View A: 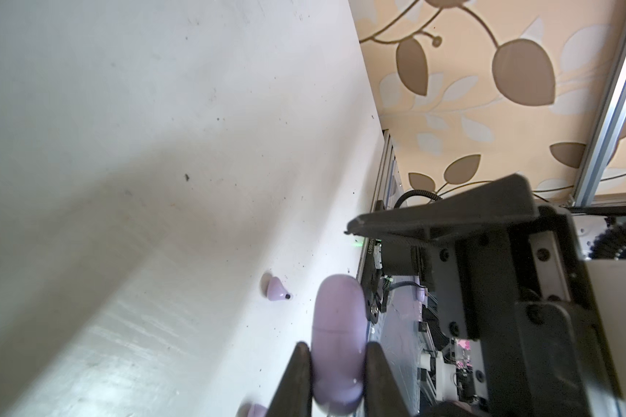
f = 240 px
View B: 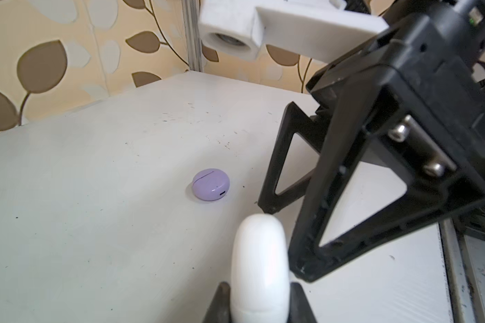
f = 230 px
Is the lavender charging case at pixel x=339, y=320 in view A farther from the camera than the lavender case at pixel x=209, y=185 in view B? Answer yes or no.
no
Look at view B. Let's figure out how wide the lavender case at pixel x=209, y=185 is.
around 49 mm
